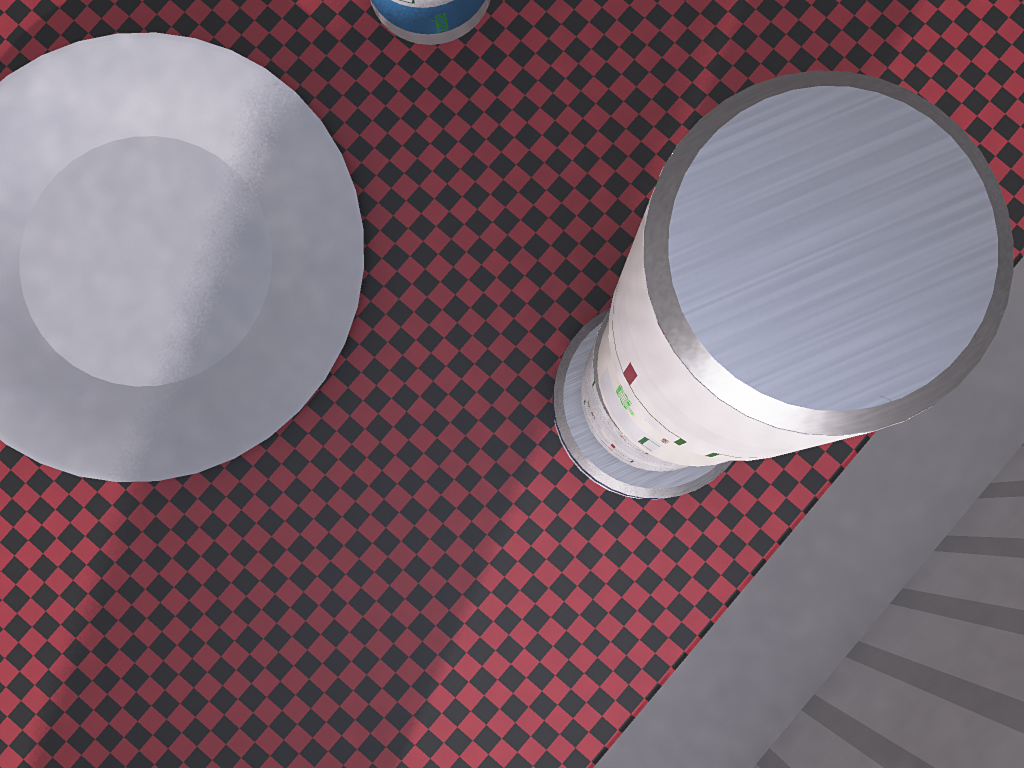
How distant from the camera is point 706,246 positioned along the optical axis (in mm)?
264

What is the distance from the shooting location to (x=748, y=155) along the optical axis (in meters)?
0.265

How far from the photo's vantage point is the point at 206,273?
2.186 feet

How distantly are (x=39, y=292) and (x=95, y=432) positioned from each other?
0.070 meters

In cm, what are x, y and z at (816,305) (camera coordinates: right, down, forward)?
(5.3, -1.4, 26.2)

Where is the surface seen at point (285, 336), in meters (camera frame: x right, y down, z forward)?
(-0.099, -0.021, 0.657)

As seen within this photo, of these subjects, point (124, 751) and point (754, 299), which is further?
point (124, 751)

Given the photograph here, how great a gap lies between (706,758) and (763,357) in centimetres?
104.3

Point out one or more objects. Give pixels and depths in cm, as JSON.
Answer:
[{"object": "plate", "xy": [165, 256], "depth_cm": 66.7}]

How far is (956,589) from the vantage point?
1.118m

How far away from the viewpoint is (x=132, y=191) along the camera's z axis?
670 millimetres

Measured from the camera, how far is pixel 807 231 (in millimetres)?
264

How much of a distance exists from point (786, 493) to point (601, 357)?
0.215 meters

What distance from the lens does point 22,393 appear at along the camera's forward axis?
0.653 metres

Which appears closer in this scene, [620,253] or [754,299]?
[754,299]

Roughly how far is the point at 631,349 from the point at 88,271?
0.406 meters

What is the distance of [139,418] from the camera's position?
25.78 inches
